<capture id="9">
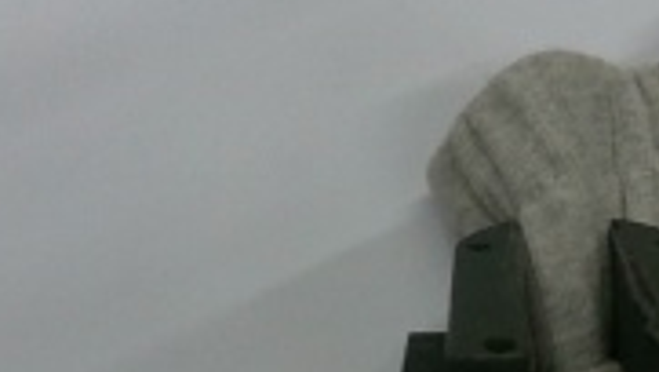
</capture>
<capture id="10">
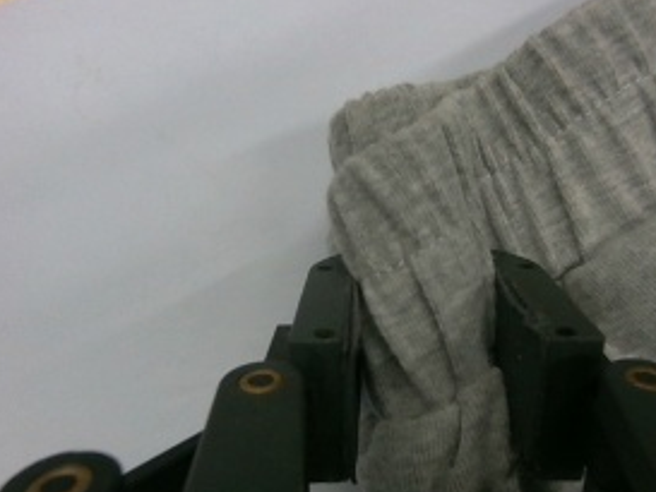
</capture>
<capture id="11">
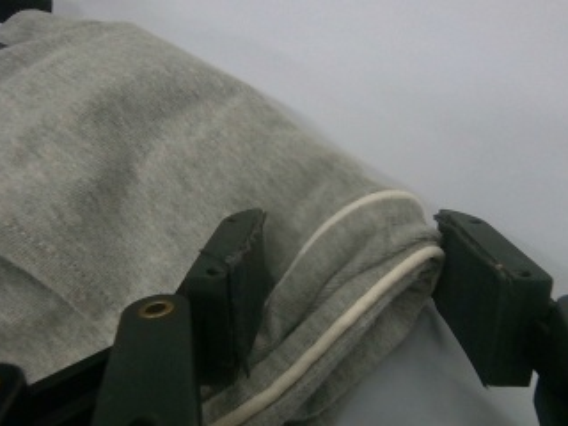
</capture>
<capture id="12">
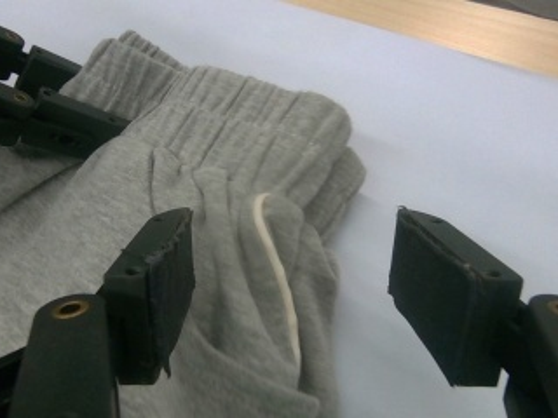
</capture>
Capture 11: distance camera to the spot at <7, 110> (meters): 0.16
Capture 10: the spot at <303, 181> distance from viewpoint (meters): 0.14
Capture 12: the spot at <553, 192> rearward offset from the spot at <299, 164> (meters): 0.03
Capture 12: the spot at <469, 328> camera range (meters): 0.07
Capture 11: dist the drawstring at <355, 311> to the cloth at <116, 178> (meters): 0.10
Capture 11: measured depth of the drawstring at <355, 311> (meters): 0.08
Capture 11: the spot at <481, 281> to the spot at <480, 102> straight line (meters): 0.10
